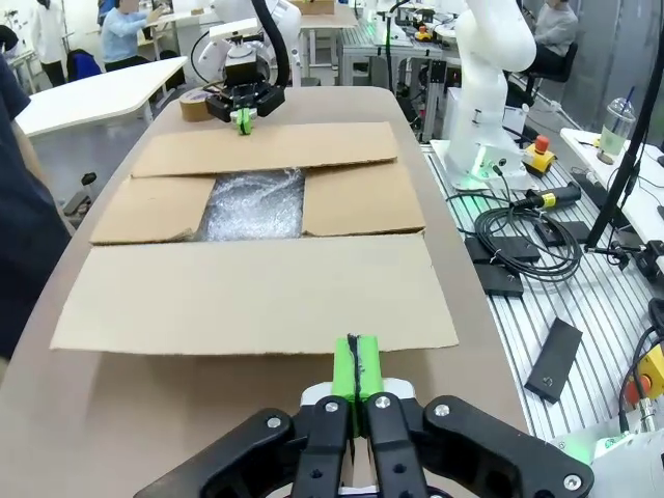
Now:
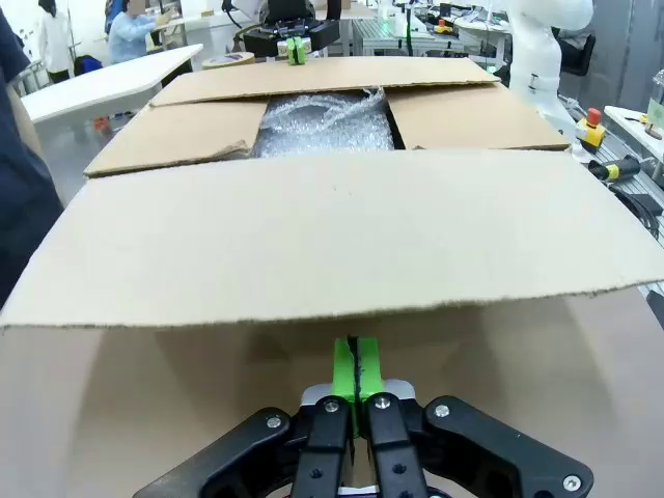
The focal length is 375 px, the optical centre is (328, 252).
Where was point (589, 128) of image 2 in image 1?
[537, 154]
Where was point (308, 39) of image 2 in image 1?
[255, 110]
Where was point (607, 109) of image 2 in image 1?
[563, 132]
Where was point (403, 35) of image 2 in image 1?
[382, 43]
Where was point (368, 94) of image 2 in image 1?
[288, 175]
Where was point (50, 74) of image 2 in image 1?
[43, 64]
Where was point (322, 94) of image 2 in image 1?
[254, 174]
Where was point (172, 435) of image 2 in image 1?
[152, 409]
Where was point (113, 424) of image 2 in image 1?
[115, 403]
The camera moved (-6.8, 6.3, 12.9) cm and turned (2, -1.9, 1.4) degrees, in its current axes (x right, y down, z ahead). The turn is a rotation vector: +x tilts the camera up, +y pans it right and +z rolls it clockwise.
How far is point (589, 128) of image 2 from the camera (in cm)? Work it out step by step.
In image 1: (537, 154)
Lens distortion: too large to triangulate
Depth by eye ≈ 73.9 cm
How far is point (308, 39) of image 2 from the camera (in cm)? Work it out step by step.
In image 1: (255, 110)
Lens distortion: too large to triangulate
Depth by eye ≈ 39.2 cm
